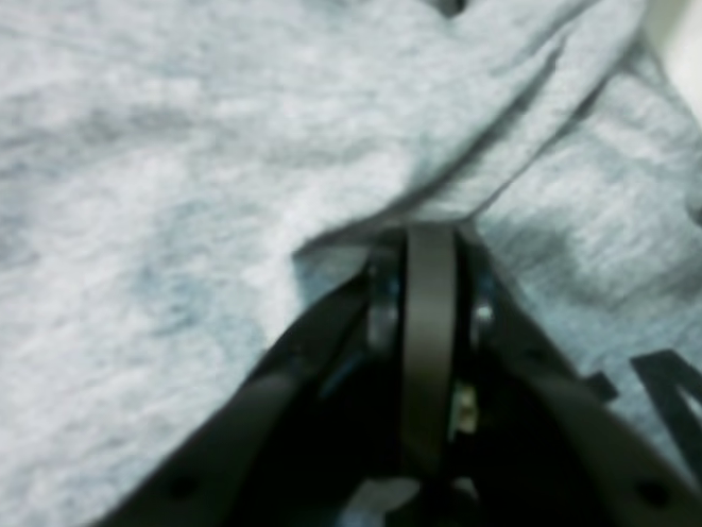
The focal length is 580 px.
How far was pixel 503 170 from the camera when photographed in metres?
0.122

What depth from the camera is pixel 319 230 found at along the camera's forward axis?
124 mm

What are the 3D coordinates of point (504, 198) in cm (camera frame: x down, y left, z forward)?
(-1.4, -3.4, 12.3)

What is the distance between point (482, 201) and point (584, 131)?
27 millimetres

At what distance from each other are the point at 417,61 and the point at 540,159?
3.3 centimetres

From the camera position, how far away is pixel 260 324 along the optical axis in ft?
0.406

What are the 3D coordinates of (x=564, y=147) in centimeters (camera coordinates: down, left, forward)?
(-2.5, -4.6, 12.1)

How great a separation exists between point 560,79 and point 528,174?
0.021 meters

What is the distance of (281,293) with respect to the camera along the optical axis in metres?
0.125

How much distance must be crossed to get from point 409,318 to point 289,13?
0.250ft

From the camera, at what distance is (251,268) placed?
127mm

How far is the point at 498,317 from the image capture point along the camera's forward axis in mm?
94

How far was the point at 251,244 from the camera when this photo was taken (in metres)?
0.128

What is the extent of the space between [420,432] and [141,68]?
0.323ft

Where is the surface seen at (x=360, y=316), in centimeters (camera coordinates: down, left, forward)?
(0.9, -0.2, 9.7)

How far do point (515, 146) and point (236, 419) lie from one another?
8.2 centimetres

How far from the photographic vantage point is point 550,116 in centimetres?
12.0

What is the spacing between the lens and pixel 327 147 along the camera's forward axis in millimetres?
126
